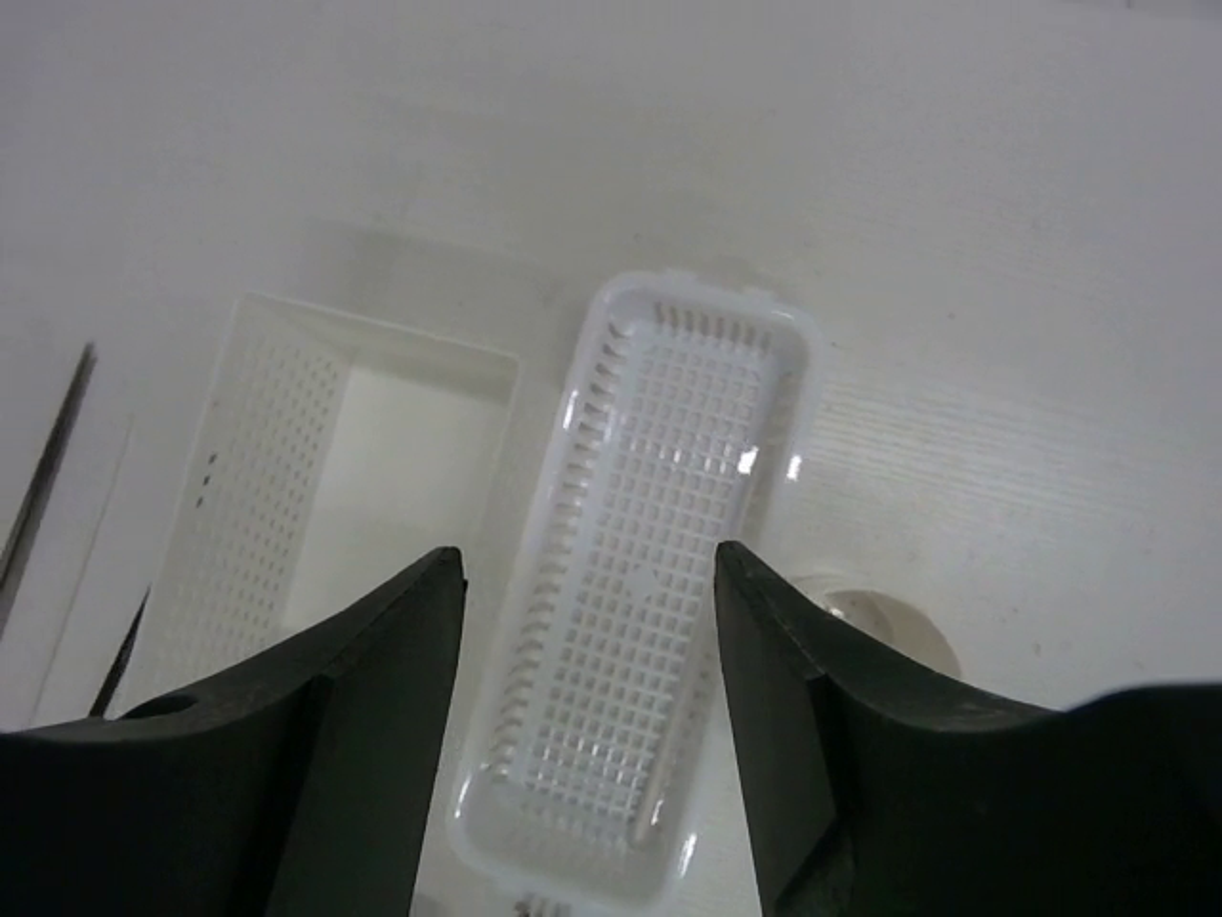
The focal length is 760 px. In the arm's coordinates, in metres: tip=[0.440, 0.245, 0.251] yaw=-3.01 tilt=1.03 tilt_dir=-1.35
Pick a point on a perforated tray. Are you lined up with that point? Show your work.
Perforated tray: at (694, 381)
Spot straight below the gripper: (666, 569)
Error right in the picture ≈ 0.016 m
Error up in the picture ≈ 0.089 m
Picture right, in the arm's axes = (cos(yaw), sin(yaw)) = (cos(-3.01), sin(-3.01)) = (-0.991, -0.131)
Picture up, in the arm's axes = (-sin(yaw), cos(yaw)) = (0.131, -0.991)
Move = error right · picture right + error up · picture up = 0.016 · (-0.991, -0.131) + 0.089 · (0.131, -0.991) = (-0.004, -0.090) m
New position = tip + move = (0.440, 0.245) + (-0.004, -0.090) = (0.436, 0.155) m
Length of the move = √((-0.004)² + (-0.090)²) = 0.090 m
Lined up (within 0.02 m)? 0.090 ≥ 0.02, so no
